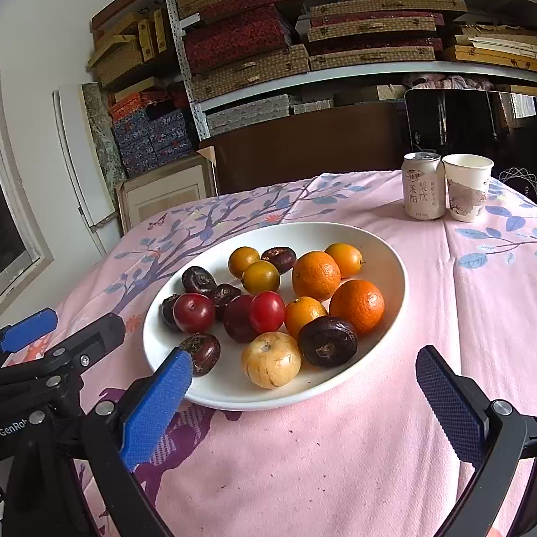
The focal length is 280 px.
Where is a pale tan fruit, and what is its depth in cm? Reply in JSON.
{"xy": [272, 360], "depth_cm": 17.7}
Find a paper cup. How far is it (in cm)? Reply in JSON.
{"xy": [467, 186], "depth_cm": 31.0}
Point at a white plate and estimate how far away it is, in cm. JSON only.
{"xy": [390, 252], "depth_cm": 26.6}
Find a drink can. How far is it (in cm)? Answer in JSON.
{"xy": [423, 186], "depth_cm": 34.7}
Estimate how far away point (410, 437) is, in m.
0.15
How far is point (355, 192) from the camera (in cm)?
50.2
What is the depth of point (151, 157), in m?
1.30
